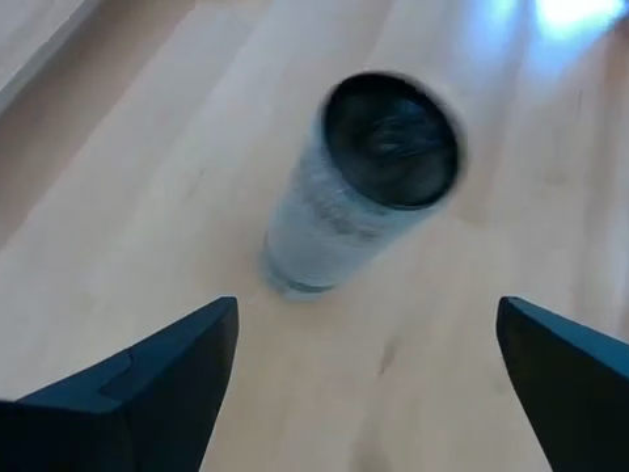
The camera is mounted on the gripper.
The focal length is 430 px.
Input: Estimate the camera's range to the surface at (285, 265).
Output: Somewhere near 235 mm.
Input: Between the surface at (395, 64) and the surface at (161, 140), which is at greater depth?
Output: The surface at (395, 64) is the farther one.
Input: which is deeper the surface at (494, 314) or the surface at (417, 449)
Output: The surface at (494, 314), it's more distant.
Input: In this picture, how far from the camera is the surface at (188, 93)?
Output: Around 303 mm.
Input: Distance of the surface at (367, 299) from the lens?
Output: The surface at (367, 299) sits about 288 mm away.
Input: Distance, the surface at (367, 299) to the surface at (417, 449)?
Output: About 99 mm apart.
